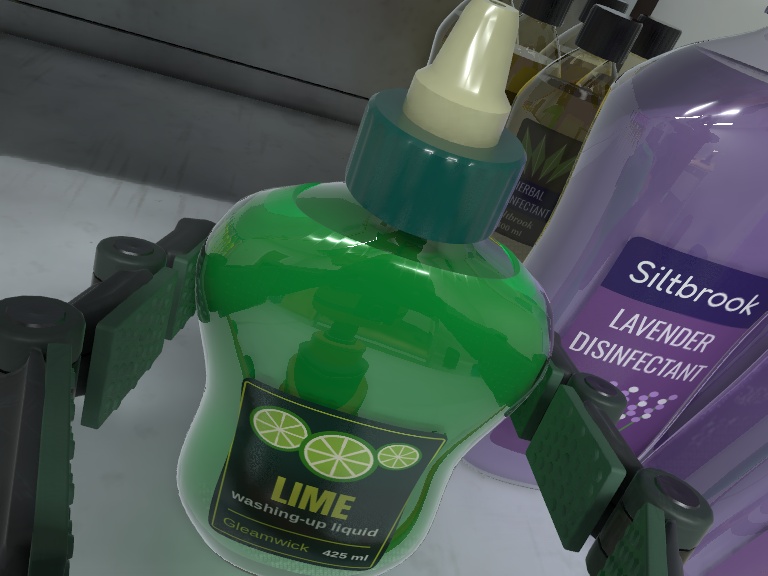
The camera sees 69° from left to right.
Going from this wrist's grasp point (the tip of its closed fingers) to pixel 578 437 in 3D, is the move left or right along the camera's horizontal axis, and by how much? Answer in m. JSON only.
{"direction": "right", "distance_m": 0.051}

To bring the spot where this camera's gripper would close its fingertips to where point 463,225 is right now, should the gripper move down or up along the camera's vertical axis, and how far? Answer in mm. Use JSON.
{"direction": "up", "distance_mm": 25}

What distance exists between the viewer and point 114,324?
106mm

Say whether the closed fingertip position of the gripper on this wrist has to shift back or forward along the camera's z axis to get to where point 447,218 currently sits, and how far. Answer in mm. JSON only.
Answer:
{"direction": "back", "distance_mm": 53}

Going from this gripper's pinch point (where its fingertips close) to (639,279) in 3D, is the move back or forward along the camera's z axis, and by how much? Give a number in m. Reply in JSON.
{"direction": "forward", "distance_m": 0.036}

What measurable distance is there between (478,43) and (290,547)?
0.536 feet

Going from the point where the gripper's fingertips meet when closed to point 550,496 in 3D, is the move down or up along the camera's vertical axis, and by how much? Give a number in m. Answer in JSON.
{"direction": "down", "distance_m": 0.039}

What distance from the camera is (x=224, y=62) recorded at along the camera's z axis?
0.544 meters

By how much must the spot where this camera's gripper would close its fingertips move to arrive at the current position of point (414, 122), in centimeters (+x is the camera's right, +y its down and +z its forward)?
(1.2, -4.6, -5.3)

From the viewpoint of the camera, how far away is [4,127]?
1.284 feet

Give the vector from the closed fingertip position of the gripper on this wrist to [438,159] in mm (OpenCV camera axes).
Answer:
(16, -37, -60)

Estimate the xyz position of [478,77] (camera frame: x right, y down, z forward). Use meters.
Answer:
(0.019, -0.041, 0.110)

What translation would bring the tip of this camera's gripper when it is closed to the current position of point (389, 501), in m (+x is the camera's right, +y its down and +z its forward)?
(0.007, 0.054, 0.002)

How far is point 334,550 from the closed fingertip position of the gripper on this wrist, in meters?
0.078

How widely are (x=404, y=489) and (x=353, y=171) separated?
98 mm

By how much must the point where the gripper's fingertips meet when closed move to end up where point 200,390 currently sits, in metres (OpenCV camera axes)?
(-0.084, 0.038, 0.102)

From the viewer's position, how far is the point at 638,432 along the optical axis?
0.837 ft

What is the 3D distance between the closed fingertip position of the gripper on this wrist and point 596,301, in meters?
0.098

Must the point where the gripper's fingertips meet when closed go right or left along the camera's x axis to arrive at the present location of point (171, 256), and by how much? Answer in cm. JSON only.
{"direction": "left", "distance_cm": 4.9}

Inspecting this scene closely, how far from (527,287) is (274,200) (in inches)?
2.60
